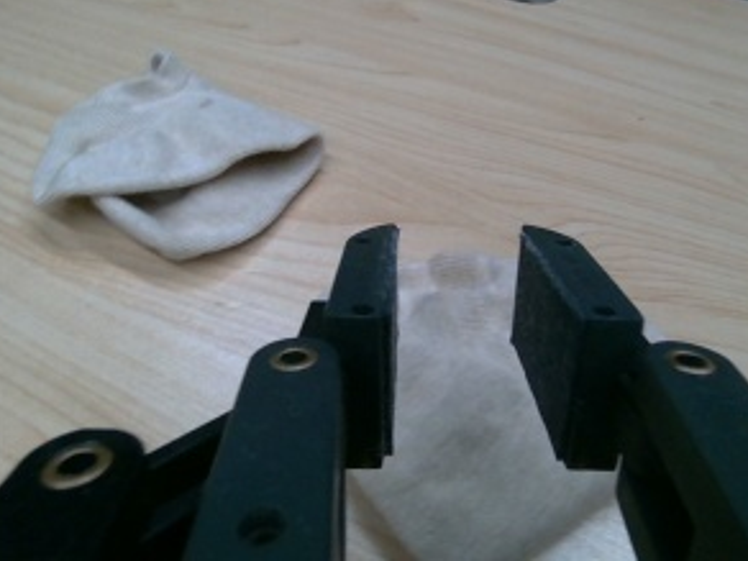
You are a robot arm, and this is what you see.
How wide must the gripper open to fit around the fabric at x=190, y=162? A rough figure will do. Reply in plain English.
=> Width-wise, the fabric at x=190, y=162 comes in at 9 centimeters.
